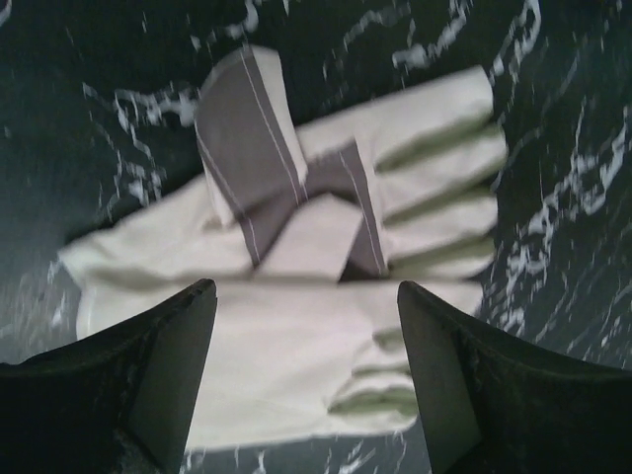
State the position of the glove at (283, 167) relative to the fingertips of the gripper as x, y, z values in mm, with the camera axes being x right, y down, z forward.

[-12, -55, 46]

